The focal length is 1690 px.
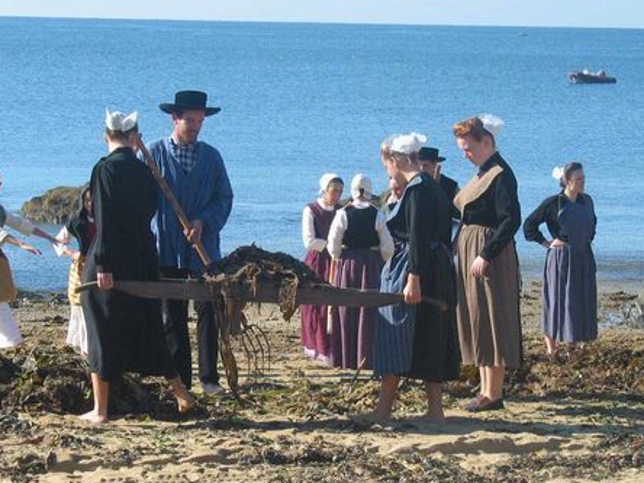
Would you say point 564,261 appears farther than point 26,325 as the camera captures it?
No

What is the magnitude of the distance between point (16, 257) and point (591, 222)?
12.4 m

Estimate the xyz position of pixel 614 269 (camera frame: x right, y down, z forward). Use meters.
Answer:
(4.14, 0.39, 24.08)

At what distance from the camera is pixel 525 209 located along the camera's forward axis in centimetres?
3181

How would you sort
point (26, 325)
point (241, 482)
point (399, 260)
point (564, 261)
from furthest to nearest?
1. point (26, 325)
2. point (564, 261)
3. point (399, 260)
4. point (241, 482)

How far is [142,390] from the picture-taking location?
396 inches

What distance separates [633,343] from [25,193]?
21424 mm

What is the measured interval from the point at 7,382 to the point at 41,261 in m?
13.7

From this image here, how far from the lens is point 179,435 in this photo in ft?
30.4

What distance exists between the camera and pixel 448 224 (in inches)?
378

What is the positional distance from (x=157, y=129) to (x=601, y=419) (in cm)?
4412

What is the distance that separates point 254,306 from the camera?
18.2 metres

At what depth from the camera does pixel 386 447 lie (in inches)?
352

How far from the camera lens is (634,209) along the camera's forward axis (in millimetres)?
32555

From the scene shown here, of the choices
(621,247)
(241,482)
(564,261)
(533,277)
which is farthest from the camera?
(621,247)

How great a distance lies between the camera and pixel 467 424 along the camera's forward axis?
971 centimetres

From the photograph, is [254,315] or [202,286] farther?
[254,315]

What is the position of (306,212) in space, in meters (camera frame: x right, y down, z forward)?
(-0.12, -0.22, 12.77)

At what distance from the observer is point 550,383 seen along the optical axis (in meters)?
11.5

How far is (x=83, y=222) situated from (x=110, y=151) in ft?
3.60

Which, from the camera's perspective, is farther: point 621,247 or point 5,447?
point 621,247

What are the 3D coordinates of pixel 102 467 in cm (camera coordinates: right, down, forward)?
(-110, 113, 845)

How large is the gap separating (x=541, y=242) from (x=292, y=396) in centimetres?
366
